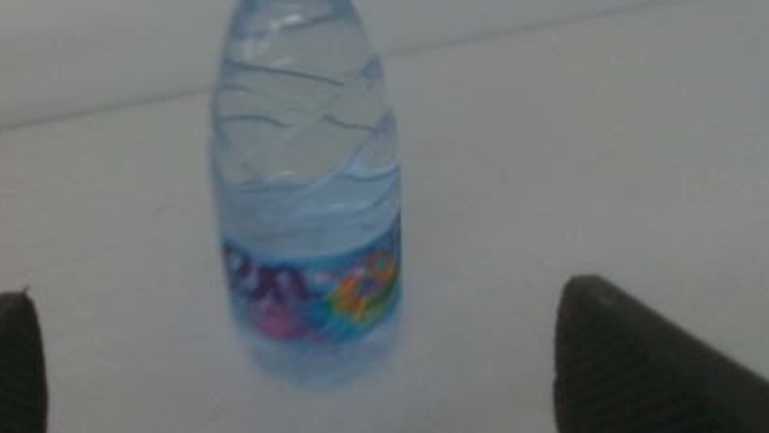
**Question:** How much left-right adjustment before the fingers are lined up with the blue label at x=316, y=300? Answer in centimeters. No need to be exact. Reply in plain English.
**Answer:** Lining my fingers up with the blue label at x=316, y=300 takes a sideways move of 1 centimeter right.

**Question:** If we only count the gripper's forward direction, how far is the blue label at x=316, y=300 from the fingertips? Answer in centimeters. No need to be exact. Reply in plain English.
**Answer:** Measured along the approach axis, the fingertips are short of the blue label at x=316, y=300 by 14 centimeters.

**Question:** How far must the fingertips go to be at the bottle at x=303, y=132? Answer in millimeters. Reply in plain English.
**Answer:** Right now, the bottle at x=303, y=132 is 145 millimeters from the gripper tips.

